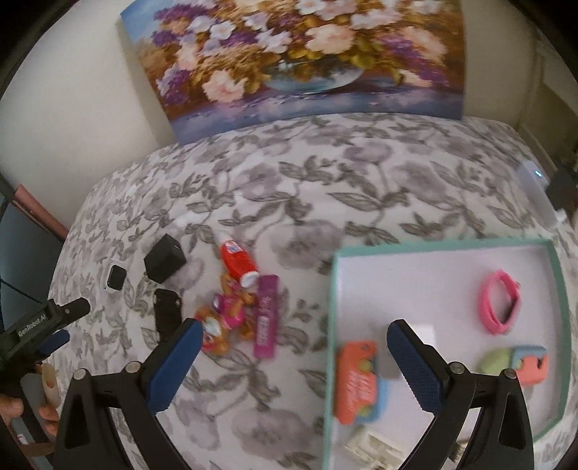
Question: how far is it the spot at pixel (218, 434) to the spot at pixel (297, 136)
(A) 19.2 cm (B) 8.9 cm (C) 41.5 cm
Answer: (C)

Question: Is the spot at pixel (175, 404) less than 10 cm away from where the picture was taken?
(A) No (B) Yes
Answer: (A)

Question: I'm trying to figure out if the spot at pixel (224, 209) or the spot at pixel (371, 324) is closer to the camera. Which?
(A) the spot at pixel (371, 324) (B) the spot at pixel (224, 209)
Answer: (A)

